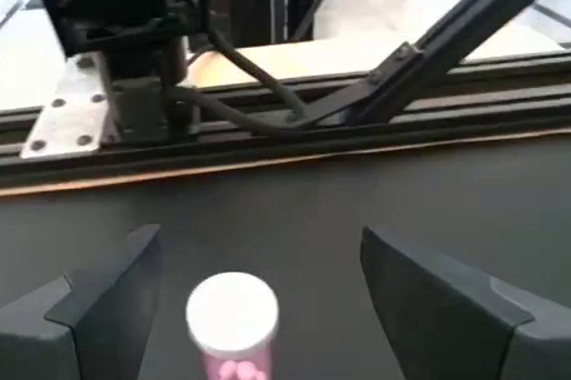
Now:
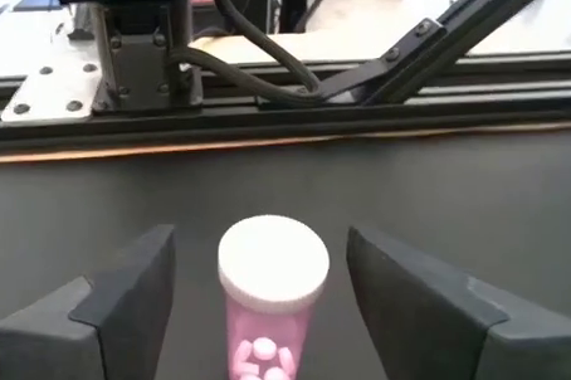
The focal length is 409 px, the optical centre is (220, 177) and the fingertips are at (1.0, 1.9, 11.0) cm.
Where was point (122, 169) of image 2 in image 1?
[131, 194]
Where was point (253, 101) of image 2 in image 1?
[247, 126]
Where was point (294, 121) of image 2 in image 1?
[287, 143]
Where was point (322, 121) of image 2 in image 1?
[313, 141]
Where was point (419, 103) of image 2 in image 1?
[406, 120]
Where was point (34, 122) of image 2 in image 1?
[49, 157]
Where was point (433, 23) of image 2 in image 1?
[411, 48]
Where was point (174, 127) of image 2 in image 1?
[175, 154]
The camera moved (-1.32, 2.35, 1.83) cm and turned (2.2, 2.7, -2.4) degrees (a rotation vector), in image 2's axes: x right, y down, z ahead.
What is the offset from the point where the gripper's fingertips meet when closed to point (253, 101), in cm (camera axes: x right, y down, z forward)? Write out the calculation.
Match in image 1: (247, 126)
Lens distortion: small
With the camera's turn undone = (247, 126) rotated by (-2.2, -2.7, 2.4) degrees = (229, 143)
Shift in y = 143 - 101 = 42 px
Pixels from centre = 143 - 177 = -34 px
Depth = (focal length × move down - pixels from centre × move ahead) / shift = (409 × 2.35 - (-34) × 1.83) / 42 = (961.15 - (-62.22)) / 42 = 1023.37 / 42 = 24.4 cm
Right of the camera = (x - centre x) × depth / focal length = (253 - 220) × 24.4 / 409 = 2.0 cm
Down from the camera = (y - centre y) × depth / focal length = (101 - 177) × 24.4 / 409 = -4.5 cm
Offset = (right, down, depth) - fingertips = (2.0, -4.5, 24.4) - (1.0, 1.9, 11.0) = (1.0, -6.4, 13.4) cm
Between the fingers? no
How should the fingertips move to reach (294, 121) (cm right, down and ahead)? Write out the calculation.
Match in image 1: (287, 143)
Lens distortion: small
With the camera's turn undone = (287, 143) rotated by (-2.2, -2.7, 2.4) degrees = (268, 161)
Shift in y = 161 - 121 = 40 px
Pixels from centre = 161 - 177 = -16 px
Depth = (focal length × move down - pixels from centre × move ahead) / shift = (409 × 2.35 - (-16) × 1.83) / 40 = (961.15 - (-29.28)) / 40 = 990.43 / 40 = 24.8 cm
Right of the camera = (x - centre x) × depth / focal length = (294 - 220) × 24.8 / 409 = 4.5 cm
Down from the camera = (y - centre y) × depth / focal length = (121 - 177) × 24.8 / 409 = -3.4 cm
Offset = (right, down, depth) - fingertips = (4.5, -3.4, 24.8) - (1.0, 1.9, 11.0) = (3.5, -5.3, 13.8) cm
Between the fingers? no
